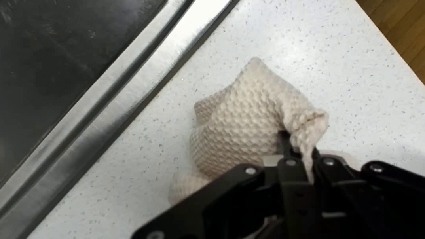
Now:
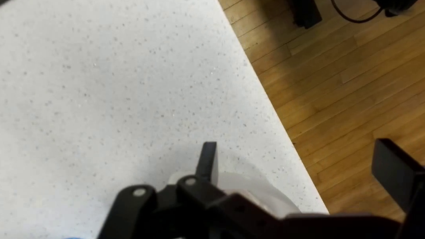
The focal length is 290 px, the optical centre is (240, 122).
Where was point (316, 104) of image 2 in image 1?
hidden
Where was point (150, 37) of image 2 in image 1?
[309, 65]
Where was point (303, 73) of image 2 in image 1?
hidden
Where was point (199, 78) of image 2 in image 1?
[357, 89]
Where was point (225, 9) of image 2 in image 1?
hidden
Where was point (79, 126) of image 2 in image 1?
hidden
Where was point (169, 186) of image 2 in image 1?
on the gripper
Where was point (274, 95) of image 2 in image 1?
hidden
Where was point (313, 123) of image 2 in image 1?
hidden
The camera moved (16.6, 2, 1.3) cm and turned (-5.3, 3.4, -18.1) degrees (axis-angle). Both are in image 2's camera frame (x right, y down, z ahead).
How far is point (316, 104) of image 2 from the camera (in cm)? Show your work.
In image 1: hidden, so can't triangulate
Estimated depth ≈ 123.6 cm
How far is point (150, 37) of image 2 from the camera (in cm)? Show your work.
In image 1: (309, 65)
Lens distortion: small
Without the rotation = (309, 65) rotated by (5.3, -3.4, 18.1) degrees = (311, 60)
Disparity in x = 311 - 150 = 161 px
Pixels from centre = 311 - 240 = 71 px
Depth = (focal length · move right - pixels from centre · move ahead) / disparity = (290 · 16.6 - 71 · 1.3) / 161 = (4814 - 92.3) / 161 = 4721.7 / 161 = 29.3 cm
